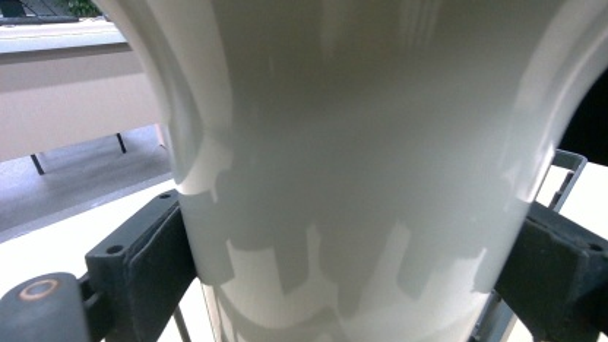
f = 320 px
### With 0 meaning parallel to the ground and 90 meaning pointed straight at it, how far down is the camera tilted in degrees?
25°.

